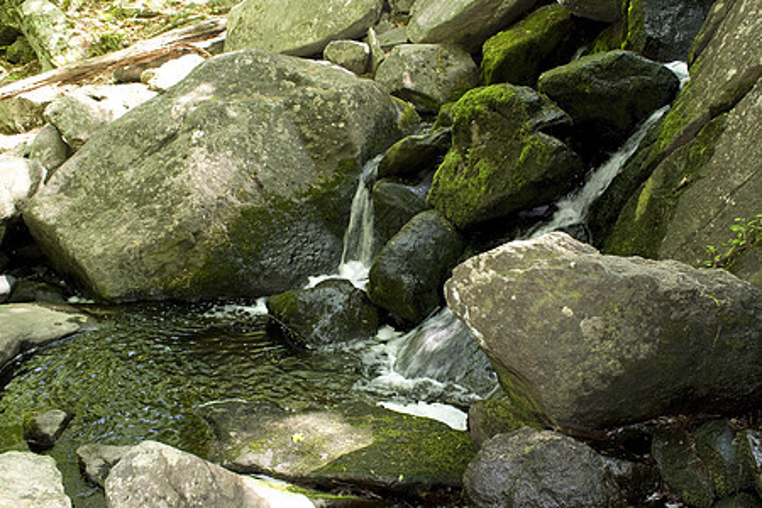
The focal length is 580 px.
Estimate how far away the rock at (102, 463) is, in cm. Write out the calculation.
Edge pixels: (76, 450), (129, 450)
Real size ≈ 36.1 cm
Size in the image = 129 − 76 = 53 px
Depth = focal length × real size / size in the image = 580 × 36.1 / 53 = 395.1 cm
